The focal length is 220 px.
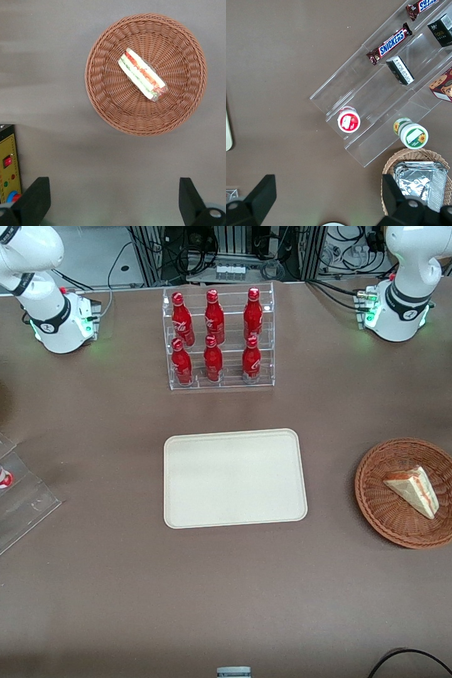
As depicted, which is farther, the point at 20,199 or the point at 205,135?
the point at 205,135

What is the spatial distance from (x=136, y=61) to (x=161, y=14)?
5.85 inches

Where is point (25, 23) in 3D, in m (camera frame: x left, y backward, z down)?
(0.221, -0.574, -0.225)

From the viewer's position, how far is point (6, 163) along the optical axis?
23.46 inches

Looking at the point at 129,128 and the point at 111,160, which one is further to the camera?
the point at 111,160

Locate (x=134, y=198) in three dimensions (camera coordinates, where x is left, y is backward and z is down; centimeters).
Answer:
(-6.6, -67.0, 26.0)

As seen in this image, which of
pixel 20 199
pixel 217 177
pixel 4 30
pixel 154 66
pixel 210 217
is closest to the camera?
pixel 210 217

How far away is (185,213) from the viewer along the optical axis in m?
0.124

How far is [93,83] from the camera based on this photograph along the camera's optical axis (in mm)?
553

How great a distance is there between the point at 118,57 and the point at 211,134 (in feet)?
1.099

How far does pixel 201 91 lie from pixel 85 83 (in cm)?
28.4

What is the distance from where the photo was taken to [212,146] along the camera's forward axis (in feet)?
1.991

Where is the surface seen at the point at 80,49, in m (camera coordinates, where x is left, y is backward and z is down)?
(0.083, -0.577, -0.164)

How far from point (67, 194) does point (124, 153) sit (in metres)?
0.222

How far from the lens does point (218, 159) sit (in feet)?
2.019

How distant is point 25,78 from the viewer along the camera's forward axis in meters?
0.609

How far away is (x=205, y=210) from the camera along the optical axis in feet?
0.341

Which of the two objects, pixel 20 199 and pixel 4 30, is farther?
pixel 4 30

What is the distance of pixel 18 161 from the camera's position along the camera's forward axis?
26.43 inches

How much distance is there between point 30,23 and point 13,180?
42.3 centimetres

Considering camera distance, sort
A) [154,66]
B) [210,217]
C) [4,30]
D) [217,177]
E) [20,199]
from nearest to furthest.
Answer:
[210,217] < [20,199] < [154,66] < [4,30] < [217,177]

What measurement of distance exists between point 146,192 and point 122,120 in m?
0.249

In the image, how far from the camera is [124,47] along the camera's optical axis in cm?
55.4
